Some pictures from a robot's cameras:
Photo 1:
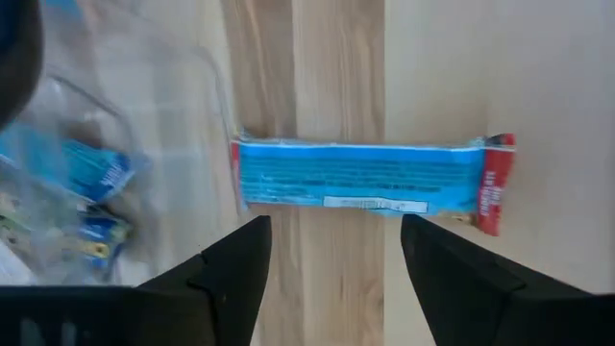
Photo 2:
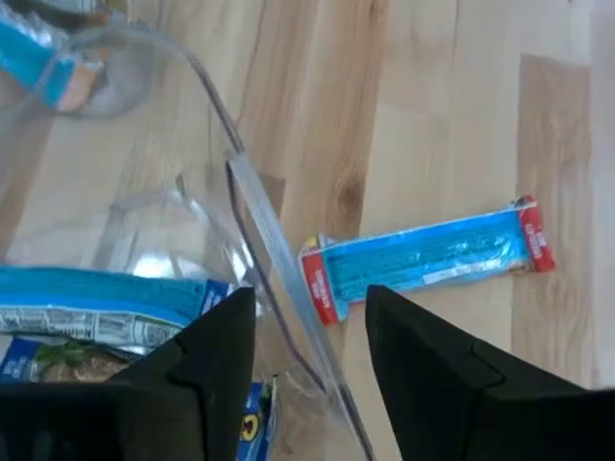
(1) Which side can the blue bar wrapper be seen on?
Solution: right
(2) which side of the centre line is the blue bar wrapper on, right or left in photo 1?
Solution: left
